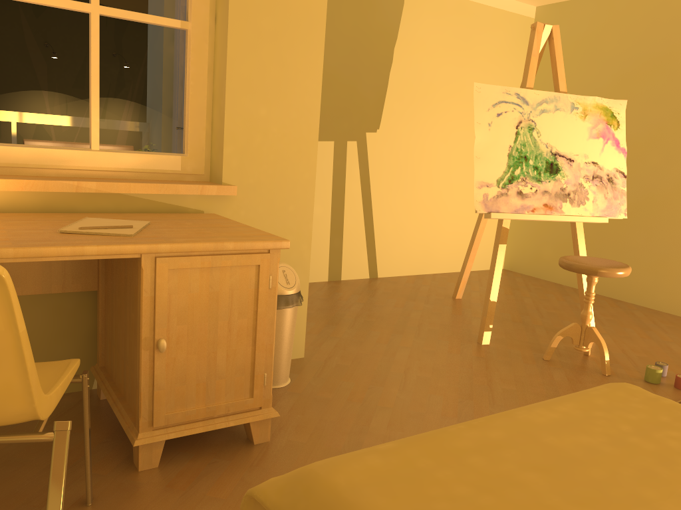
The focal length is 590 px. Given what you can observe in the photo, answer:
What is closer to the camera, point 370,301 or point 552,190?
point 552,190

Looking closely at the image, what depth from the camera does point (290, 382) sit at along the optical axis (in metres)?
2.59

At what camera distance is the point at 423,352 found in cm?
311

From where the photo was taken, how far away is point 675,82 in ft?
14.1

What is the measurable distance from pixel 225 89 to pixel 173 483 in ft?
5.02

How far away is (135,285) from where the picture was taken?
185 centimetres

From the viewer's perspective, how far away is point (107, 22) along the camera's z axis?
229 cm

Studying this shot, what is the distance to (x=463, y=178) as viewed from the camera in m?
5.18

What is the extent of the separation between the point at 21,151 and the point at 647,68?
4.29 m

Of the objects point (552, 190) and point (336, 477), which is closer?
point (336, 477)

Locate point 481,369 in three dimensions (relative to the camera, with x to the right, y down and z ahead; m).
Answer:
(0.70, 0.57, 2.93)

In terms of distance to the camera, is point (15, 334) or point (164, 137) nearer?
point (15, 334)

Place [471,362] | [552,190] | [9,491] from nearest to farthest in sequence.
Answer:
[9,491] → [471,362] → [552,190]

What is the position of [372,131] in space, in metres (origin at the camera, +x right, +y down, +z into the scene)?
(0.25, -0.96, 4.57)

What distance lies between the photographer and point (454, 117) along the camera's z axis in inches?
197

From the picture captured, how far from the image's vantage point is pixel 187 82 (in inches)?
98.0

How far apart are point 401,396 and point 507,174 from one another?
1.47 metres

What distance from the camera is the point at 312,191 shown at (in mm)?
2758

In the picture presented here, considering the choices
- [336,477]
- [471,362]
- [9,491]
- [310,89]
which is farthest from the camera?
[471,362]

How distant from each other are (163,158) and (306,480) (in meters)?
1.74

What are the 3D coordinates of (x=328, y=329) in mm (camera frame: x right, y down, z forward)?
(-71, 427, 3397)

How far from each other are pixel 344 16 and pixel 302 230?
2.19 m

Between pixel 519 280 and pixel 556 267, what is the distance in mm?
351
